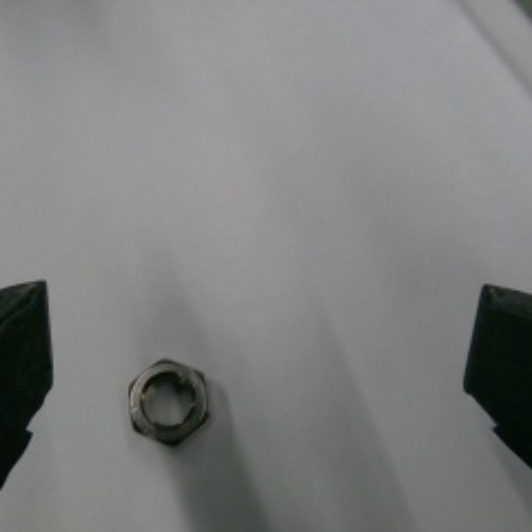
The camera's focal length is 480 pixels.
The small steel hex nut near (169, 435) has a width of 21 mm.
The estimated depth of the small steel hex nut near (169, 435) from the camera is 122 mm.
